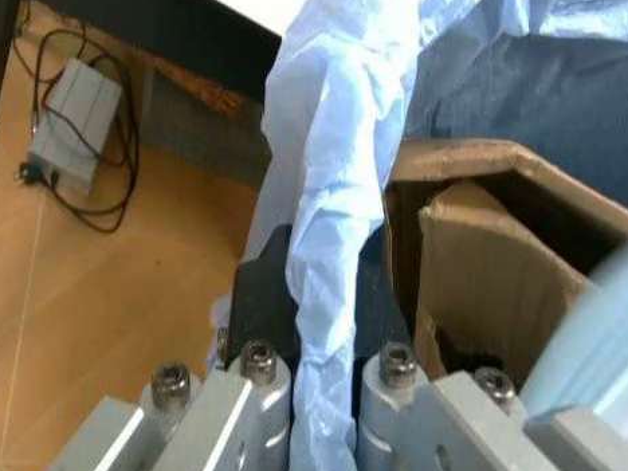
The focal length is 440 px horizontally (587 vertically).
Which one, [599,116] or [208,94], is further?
[208,94]

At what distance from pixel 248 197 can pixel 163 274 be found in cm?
33.0

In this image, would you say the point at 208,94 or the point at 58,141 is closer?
the point at 58,141

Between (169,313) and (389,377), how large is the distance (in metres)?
0.92

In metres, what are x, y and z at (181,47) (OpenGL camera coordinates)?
(-0.065, 0.070, -0.211)

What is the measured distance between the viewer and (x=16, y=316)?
75.3 centimetres

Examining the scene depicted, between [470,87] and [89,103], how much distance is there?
1.02m

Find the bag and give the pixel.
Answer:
[330, 236]

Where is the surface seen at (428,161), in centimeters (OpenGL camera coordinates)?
(4.1, 2.0, -16.2)

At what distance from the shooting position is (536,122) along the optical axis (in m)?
0.18

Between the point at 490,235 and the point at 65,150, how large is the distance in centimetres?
96.7

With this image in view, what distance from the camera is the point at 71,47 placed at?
1.07 meters

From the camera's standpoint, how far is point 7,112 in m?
0.90

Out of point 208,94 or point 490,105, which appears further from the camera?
point 208,94

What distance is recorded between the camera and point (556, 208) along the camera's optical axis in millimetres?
154

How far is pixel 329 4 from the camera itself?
113 mm

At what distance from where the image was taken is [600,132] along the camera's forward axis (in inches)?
7.15

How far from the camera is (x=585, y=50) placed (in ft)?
0.54
